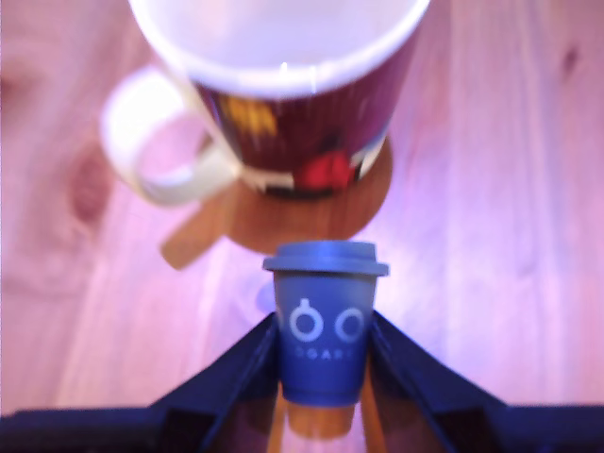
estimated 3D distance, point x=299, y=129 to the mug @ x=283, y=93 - 1.9 centimeters
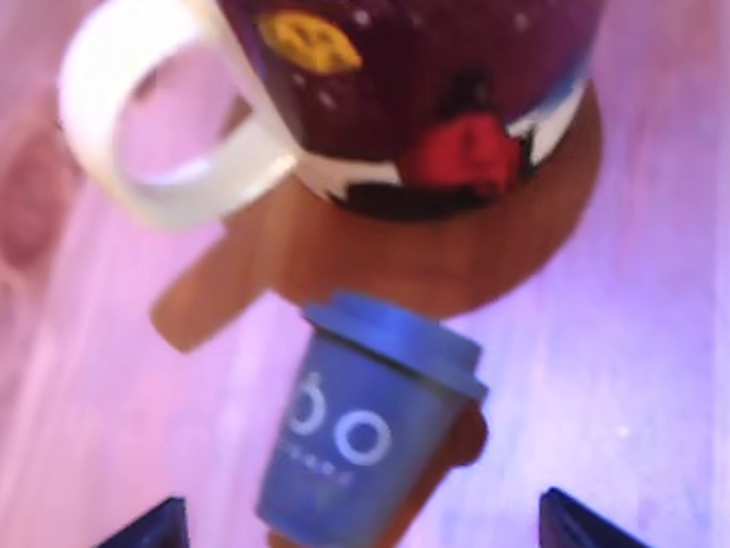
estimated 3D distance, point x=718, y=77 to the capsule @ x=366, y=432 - 11.1 centimeters
